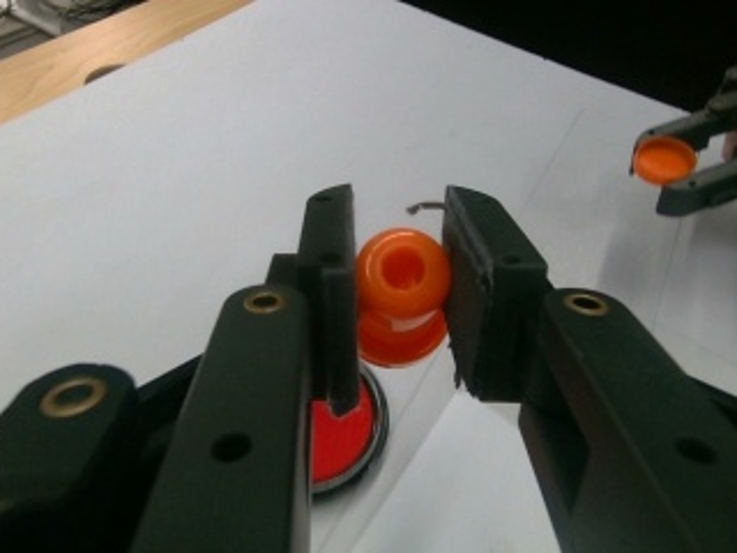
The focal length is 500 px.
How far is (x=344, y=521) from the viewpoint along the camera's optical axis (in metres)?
0.191

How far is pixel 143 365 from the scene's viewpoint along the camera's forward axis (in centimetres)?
21.9

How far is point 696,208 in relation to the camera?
239 mm

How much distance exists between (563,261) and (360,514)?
0.185 metres

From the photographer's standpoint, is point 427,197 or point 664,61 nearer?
point 427,197

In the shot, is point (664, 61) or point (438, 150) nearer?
point (438, 150)

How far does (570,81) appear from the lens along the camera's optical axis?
0.428 m

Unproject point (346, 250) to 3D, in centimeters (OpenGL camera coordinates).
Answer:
(-0.4, 0.4, -8.4)

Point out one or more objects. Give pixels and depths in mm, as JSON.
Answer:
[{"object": "small orange bottle", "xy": [401, 268], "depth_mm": 103}, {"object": "cap", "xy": [666, 162], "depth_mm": 244}]

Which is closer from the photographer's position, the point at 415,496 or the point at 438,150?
the point at 415,496

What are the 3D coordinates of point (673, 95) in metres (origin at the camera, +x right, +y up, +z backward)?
(0.305, 0.181, -0.500)

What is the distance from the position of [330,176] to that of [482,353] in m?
0.244

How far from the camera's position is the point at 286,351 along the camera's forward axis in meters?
0.065

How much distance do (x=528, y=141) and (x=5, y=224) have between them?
0.332m

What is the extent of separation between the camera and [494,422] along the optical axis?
22.5cm

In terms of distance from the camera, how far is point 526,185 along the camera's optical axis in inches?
13.14

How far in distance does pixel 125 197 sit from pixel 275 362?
10.05 inches

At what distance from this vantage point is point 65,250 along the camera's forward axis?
0.251 metres
